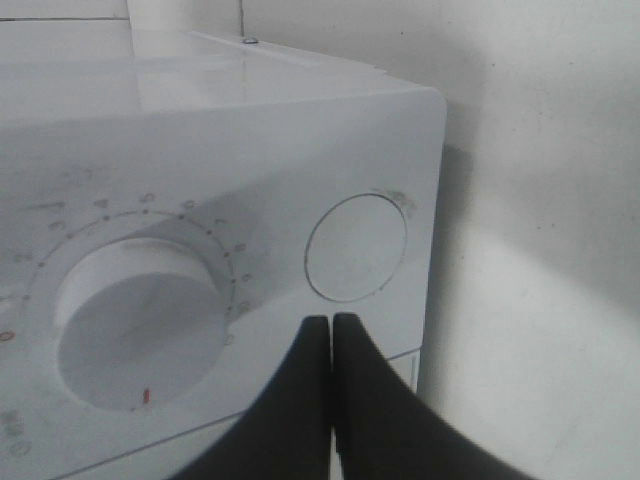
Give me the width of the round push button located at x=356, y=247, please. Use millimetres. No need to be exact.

36 mm

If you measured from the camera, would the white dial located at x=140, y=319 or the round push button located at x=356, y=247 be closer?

the white dial

